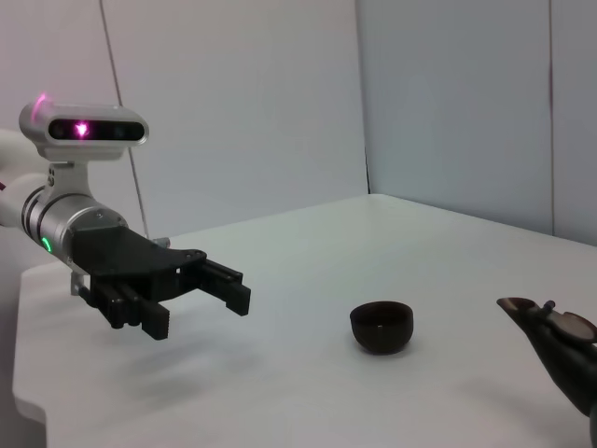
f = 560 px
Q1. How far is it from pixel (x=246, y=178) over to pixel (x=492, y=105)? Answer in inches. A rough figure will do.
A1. 16 in

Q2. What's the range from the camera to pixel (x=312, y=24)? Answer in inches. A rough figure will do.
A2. 36 in

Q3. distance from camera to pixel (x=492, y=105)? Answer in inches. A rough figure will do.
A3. 29 in

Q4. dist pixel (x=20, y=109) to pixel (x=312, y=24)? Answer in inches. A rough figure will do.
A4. 18 in

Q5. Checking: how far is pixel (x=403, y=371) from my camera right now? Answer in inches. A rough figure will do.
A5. 17 in

